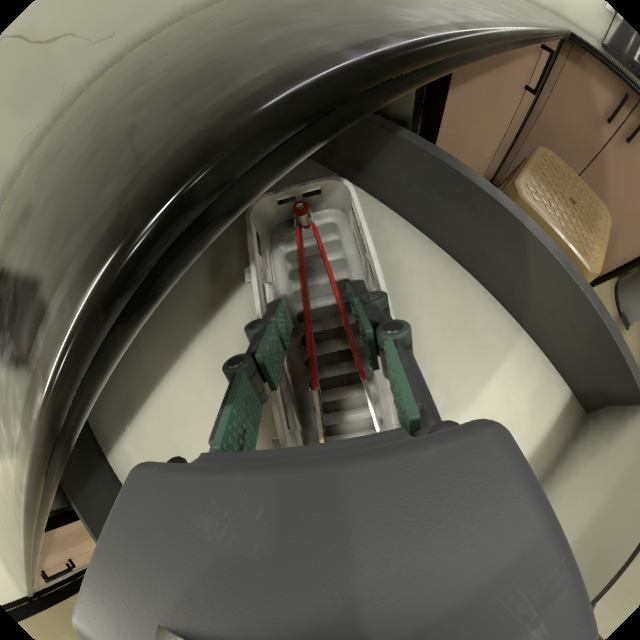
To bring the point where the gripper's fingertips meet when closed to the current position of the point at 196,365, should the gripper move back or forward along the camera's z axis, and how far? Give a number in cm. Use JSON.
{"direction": "forward", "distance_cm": 7.8}

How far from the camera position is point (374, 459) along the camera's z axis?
41 mm

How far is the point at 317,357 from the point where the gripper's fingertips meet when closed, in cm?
7.0

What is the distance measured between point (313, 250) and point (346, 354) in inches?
4.20

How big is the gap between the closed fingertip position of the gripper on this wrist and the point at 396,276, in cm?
10.4

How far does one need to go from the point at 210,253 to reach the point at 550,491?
45.6 centimetres

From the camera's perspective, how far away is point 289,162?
7.8 cm

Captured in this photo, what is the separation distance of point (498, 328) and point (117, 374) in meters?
0.450

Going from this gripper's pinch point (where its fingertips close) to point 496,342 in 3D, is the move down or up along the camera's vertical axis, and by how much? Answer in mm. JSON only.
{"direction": "down", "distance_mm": 23}

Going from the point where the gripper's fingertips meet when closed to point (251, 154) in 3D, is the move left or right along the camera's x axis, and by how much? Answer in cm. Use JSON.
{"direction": "left", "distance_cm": 2.0}

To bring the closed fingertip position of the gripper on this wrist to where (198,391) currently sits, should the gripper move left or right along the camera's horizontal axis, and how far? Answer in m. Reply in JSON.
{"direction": "left", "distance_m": 0.126}

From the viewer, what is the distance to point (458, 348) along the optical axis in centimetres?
21.2

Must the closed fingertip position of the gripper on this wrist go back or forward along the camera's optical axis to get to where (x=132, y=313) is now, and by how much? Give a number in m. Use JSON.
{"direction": "back", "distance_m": 0.098}

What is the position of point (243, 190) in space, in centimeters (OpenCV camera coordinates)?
(-2.5, -4.2, 7.4)

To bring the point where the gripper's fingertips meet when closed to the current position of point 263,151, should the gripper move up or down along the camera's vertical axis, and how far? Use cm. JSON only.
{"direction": "up", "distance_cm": 5.0}

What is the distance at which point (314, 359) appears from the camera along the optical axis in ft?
0.672

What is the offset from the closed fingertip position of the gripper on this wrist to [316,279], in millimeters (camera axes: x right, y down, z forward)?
(-2, -36, 68)

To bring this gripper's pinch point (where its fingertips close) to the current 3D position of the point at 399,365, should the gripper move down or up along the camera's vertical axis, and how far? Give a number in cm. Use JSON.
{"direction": "down", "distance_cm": 1.8}

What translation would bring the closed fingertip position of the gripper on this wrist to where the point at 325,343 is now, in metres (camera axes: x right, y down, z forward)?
(0.006, 0.022, 0.056)

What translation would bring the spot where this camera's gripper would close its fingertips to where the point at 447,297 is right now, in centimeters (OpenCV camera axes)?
(12.1, -1.9, 5.2)
